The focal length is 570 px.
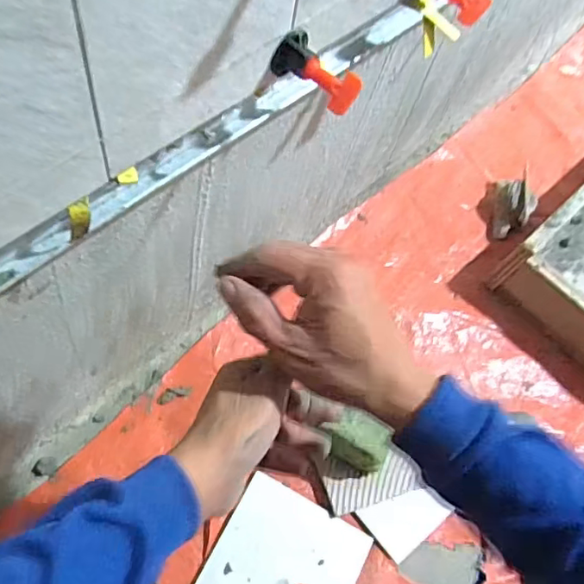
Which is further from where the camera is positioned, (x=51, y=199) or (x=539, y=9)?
(x=539, y=9)

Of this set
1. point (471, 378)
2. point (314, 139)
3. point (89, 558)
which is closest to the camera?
point (89, 558)

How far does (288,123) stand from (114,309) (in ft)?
0.77

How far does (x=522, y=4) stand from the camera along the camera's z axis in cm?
77.6

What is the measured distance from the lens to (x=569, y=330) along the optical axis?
755 millimetres

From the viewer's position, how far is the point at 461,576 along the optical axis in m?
0.62

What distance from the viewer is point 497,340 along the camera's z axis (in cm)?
78.4

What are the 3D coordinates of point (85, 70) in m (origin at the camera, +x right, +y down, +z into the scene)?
(-0.098, -0.105, 0.268)

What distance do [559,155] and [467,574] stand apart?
655mm

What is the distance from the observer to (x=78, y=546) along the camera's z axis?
254mm

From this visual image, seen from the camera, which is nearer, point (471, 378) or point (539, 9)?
point (471, 378)

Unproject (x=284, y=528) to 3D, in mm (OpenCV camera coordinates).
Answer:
(-9, 260, 615)

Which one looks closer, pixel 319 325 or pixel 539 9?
pixel 319 325

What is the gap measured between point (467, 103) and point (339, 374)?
711 mm

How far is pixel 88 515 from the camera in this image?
262 mm

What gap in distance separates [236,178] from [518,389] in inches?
18.84

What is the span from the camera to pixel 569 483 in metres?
0.30

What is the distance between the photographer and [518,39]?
86.3 centimetres

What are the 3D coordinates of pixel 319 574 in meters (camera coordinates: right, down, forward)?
(0.029, 0.302, 0.599)

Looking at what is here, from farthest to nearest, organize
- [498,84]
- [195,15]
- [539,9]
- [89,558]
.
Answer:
[498,84], [539,9], [195,15], [89,558]

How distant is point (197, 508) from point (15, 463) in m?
0.39

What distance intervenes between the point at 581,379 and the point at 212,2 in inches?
26.94

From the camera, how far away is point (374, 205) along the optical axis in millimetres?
852
